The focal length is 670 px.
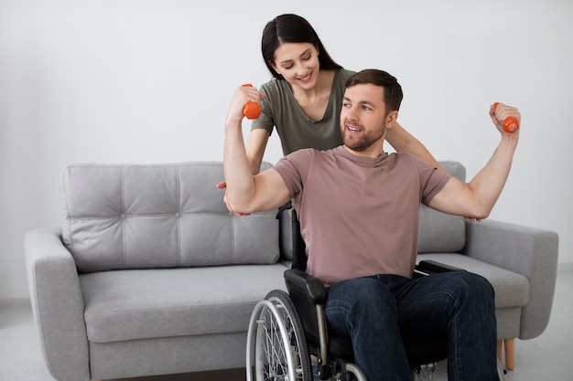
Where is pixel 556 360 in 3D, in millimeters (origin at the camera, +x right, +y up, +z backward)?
(1205, -759, -2965)

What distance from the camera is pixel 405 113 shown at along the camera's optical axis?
420 centimetres

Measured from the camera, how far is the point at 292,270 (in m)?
1.92

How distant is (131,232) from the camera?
288 cm

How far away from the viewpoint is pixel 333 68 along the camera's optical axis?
87.5 inches

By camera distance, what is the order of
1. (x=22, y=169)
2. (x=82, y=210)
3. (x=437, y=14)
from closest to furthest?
(x=82, y=210) < (x=22, y=169) < (x=437, y=14)

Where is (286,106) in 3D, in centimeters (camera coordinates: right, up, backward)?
(0, 28, -218)

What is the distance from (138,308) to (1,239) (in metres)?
1.58

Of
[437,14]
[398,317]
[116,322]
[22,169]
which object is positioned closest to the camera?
[398,317]

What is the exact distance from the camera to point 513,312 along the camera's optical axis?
2.85 meters

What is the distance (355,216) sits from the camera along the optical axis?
1961 millimetres

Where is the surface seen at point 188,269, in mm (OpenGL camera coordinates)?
(-430, -348, -2910)

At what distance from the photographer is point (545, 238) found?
285 cm

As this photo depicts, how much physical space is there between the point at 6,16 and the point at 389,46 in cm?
220

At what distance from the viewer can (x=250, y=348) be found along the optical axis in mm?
2197

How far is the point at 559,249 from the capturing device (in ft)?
15.7

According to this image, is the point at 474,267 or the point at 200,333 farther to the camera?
the point at 474,267

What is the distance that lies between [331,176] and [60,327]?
42.9 inches

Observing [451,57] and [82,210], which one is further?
[451,57]

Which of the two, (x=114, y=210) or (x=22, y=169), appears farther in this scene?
(x=22, y=169)

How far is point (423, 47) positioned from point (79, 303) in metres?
2.81

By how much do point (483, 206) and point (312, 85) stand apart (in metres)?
0.65

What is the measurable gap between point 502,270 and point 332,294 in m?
1.38
